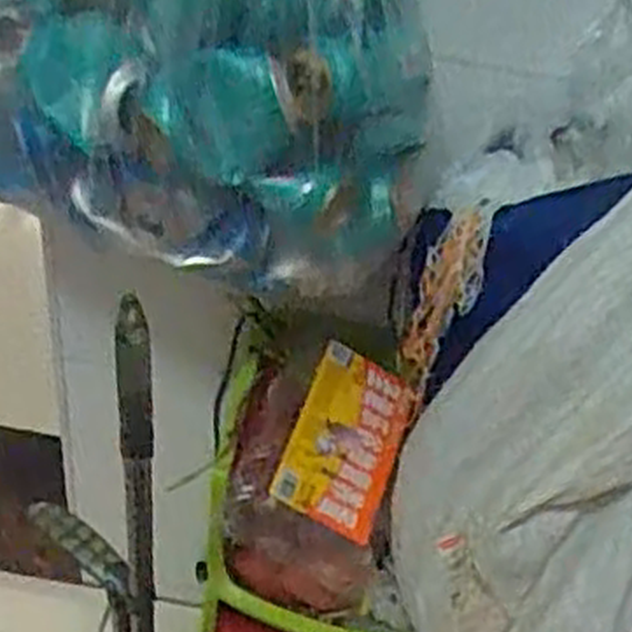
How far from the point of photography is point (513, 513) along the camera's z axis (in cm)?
77.0

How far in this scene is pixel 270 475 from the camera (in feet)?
2.952

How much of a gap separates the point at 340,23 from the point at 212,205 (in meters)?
0.155

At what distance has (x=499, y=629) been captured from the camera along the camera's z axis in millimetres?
812

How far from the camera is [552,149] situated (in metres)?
0.913

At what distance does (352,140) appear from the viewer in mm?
764

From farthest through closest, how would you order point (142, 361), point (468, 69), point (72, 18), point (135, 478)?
point (468, 69), point (72, 18), point (135, 478), point (142, 361)

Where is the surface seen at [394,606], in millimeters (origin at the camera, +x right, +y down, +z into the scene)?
(72, 267, 931)

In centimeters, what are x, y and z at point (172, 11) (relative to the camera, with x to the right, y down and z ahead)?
(-9.5, -19.8, 70.1)

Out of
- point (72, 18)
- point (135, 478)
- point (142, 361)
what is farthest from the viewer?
point (72, 18)

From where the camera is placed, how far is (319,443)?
0.915 m

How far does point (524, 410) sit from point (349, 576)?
0.235 meters

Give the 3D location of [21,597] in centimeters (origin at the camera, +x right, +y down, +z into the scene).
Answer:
(-43.6, 41.8, 148.3)

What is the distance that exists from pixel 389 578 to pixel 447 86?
429 millimetres

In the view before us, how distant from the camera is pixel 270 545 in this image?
92.5 cm

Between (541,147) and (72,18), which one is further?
(541,147)

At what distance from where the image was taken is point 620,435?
732mm

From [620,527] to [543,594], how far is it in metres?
0.080

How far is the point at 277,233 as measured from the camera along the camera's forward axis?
30.96 inches

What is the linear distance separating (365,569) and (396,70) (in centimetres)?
42.7

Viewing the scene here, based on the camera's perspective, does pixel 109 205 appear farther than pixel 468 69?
No

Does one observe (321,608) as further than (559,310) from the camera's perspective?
Yes

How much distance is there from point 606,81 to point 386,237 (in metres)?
0.223
